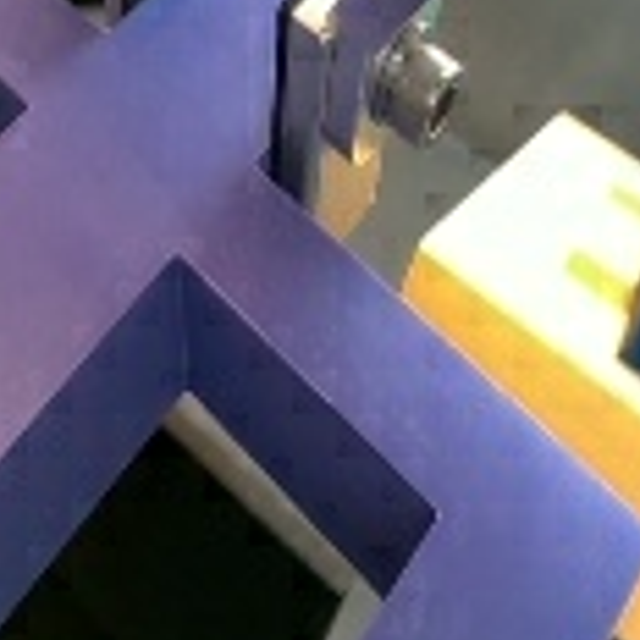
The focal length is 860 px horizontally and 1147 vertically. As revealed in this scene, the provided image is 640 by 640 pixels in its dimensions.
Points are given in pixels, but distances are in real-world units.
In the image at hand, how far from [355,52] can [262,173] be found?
0.76 inches

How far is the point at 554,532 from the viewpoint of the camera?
0.334 feet

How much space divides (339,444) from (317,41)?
0.038 meters

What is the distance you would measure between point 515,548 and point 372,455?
18mm

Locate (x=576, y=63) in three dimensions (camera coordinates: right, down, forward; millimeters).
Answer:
(147, -112, 528)

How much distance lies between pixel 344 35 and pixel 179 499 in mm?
80

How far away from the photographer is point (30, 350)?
10.5 cm

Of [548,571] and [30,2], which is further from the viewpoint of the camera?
[30,2]

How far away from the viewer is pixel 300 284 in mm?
113

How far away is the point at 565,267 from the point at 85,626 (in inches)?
7.66

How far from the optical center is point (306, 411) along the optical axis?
11.1 cm

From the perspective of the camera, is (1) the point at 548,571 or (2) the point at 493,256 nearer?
(1) the point at 548,571

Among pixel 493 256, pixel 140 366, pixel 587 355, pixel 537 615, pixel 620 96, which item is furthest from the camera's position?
pixel 620 96

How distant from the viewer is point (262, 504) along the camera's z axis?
0.518 feet

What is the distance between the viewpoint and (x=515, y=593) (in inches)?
3.86

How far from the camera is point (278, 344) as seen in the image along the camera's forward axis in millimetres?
109

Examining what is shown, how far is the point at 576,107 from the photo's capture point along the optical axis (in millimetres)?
531

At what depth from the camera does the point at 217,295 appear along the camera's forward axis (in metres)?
0.112

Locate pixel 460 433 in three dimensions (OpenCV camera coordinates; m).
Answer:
(0.016, 0.010, 0.106)

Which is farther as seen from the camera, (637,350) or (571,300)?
(571,300)

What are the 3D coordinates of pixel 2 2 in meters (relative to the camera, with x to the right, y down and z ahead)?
(-0.050, -0.038, 0.131)

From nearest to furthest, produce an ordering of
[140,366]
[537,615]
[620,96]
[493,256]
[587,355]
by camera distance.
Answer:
1. [537,615]
2. [140,366]
3. [587,355]
4. [493,256]
5. [620,96]

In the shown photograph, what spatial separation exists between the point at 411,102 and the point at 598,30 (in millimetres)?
444
